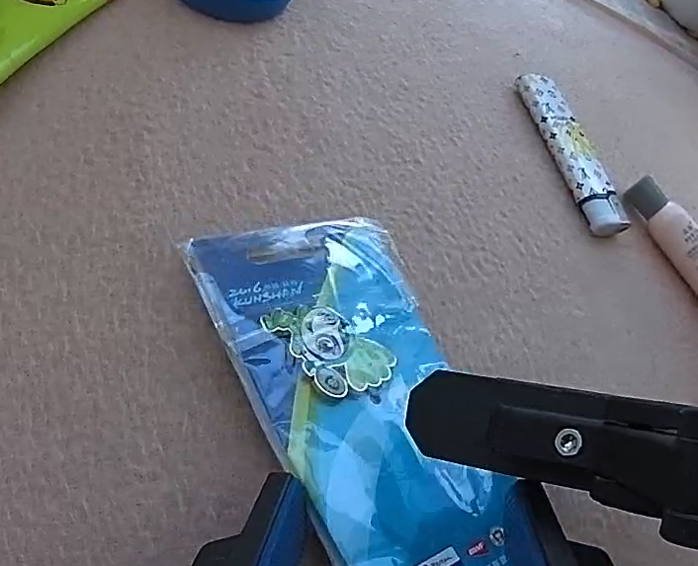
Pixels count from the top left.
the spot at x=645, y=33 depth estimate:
39.3cm
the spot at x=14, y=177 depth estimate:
14.5cm
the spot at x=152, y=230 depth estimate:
15.5cm
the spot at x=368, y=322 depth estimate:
15.0cm
